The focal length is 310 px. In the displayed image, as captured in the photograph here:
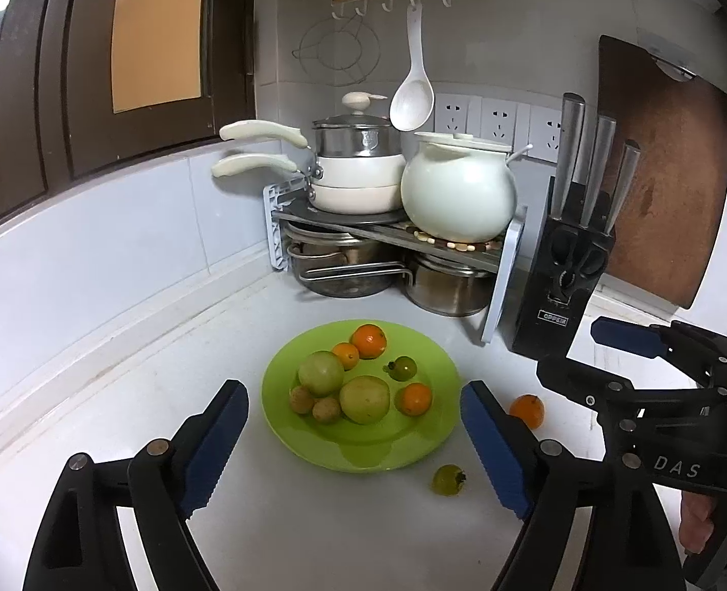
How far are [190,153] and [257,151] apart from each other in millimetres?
124

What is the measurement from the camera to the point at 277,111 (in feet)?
1.595

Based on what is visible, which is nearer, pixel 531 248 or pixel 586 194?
pixel 586 194

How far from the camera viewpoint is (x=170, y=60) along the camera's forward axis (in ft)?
1.102

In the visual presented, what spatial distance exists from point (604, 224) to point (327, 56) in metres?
0.499

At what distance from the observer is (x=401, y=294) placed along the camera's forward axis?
1.730 ft

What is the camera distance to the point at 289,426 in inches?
11.22

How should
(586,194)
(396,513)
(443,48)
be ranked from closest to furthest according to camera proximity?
(396,513), (586,194), (443,48)

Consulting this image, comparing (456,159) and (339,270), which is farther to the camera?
(339,270)

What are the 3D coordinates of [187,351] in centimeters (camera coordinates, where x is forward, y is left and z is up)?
(39.2, 24.9, -7.9)

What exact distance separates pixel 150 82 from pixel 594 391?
62.1 cm

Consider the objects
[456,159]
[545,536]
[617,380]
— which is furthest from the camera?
[456,159]

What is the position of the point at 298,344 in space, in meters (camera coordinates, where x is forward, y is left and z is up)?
(0.387, 0.082, -0.061)

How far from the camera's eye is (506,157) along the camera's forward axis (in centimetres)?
33.1

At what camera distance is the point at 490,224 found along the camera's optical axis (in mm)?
348

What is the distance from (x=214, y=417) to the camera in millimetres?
84

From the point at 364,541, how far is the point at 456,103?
614 millimetres

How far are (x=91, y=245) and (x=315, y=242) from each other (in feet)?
1.070

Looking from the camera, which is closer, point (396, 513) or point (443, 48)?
point (396, 513)

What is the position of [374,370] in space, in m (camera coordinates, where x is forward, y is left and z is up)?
(0.369, -0.013, -0.090)

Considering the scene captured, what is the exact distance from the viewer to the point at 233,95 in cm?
45.5

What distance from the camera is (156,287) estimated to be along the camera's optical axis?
402 mm

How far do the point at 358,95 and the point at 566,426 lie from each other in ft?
1.757
